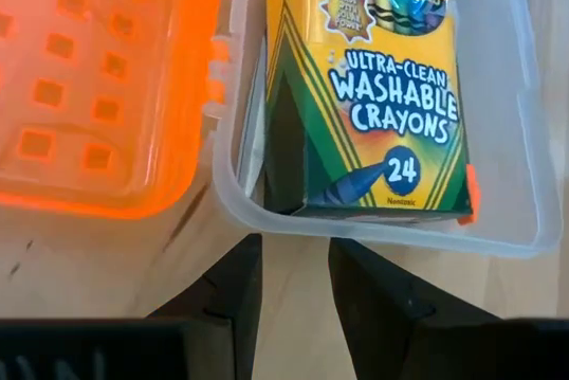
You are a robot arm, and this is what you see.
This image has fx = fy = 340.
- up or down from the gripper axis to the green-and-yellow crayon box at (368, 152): Up
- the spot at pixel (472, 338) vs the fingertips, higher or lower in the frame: Lower
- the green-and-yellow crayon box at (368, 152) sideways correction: Right: 0.024m
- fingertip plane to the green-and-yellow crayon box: 0.010m
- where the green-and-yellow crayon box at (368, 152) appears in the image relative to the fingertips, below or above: Above
